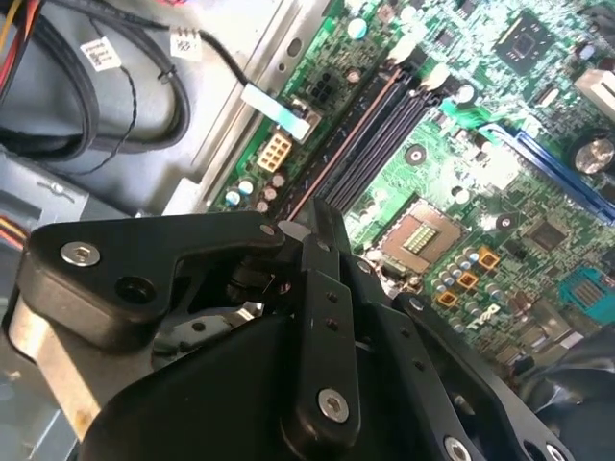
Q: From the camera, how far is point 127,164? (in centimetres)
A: 22.3 cm.
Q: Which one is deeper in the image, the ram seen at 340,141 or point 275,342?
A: the ram seen at 340,141
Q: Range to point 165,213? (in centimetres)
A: Maybe 22.8 cm.
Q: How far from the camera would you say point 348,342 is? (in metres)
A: Looks like 0.078 m.
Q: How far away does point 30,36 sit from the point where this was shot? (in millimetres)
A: The depth is 152 mm.
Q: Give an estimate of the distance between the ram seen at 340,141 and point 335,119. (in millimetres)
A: Close to 24 mm.
